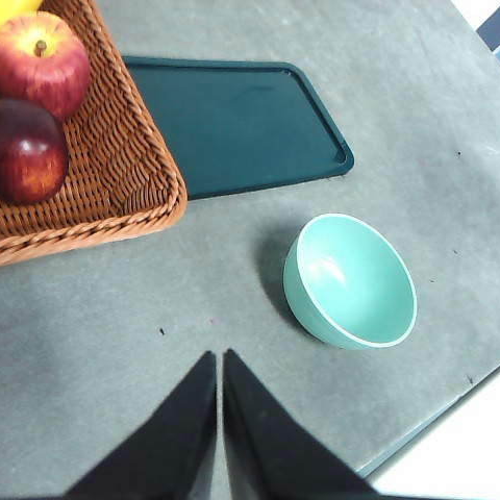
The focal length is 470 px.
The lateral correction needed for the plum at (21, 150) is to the left.
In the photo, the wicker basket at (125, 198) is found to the left of the gripper.
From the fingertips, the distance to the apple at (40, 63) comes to 28.4 cm.
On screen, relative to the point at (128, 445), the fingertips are higher.
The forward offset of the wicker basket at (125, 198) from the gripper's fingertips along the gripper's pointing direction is 25.1 cm.
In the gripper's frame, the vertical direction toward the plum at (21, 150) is up.
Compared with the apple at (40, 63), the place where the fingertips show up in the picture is lower.
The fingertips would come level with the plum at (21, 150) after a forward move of 19.0 cm.
